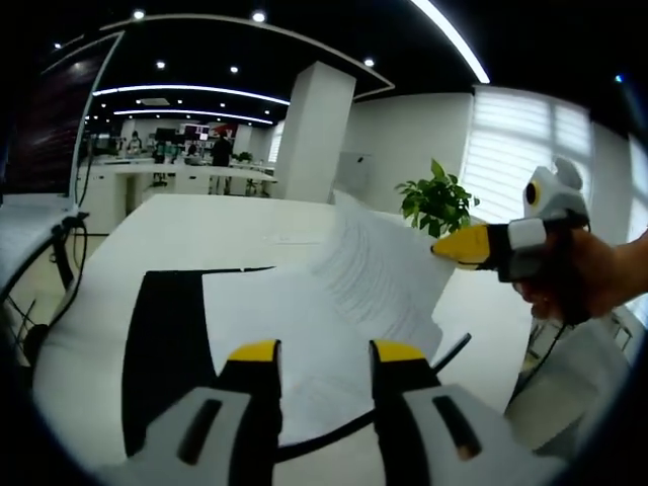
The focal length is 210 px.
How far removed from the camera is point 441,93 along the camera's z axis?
2.16 meters

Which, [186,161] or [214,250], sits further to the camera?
[186,161]

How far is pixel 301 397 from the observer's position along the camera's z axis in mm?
161

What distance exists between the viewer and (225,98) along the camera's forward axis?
4.59m

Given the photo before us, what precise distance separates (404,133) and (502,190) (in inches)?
68.03

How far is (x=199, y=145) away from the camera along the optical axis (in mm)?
3882

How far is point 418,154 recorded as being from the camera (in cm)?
261.8

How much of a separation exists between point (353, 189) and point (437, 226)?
110.20 inches

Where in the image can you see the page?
(380, 274)

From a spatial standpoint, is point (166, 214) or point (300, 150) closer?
point (166, 214)

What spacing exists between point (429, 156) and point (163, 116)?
7468 mm

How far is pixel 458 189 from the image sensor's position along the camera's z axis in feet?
2.69

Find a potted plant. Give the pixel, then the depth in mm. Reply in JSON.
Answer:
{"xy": [437, 203], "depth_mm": 822}

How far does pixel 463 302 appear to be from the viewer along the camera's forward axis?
41.1 cm

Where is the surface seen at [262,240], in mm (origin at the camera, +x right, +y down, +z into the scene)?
(-159, -5, 523)

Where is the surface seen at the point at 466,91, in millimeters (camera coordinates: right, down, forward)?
(1892, -2031, 1837)

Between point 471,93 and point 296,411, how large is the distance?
3.31m

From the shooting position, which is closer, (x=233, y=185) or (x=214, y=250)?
(x=214, y=250)

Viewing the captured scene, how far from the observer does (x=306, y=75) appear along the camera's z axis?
2.45m
